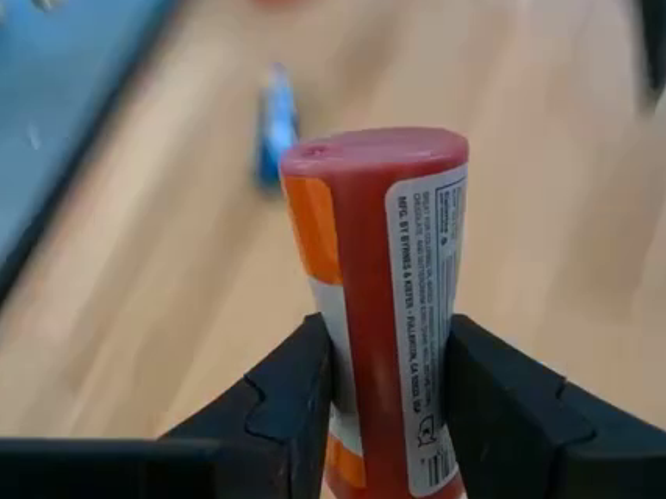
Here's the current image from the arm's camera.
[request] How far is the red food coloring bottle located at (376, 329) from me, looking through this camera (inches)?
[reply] 3.4 in
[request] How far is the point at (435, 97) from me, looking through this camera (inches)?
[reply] 16.2 in
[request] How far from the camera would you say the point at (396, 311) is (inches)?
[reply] 3.3 in
